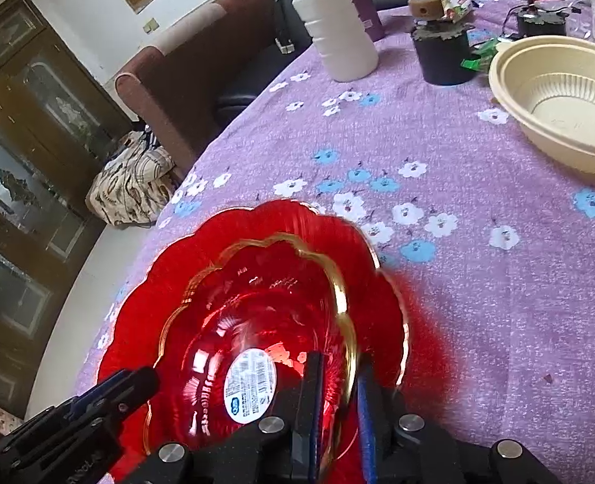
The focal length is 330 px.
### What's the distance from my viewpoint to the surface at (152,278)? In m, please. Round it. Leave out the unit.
0.22

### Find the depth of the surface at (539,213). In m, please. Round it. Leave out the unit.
0.16

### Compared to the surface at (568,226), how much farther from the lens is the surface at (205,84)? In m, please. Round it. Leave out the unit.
1.12

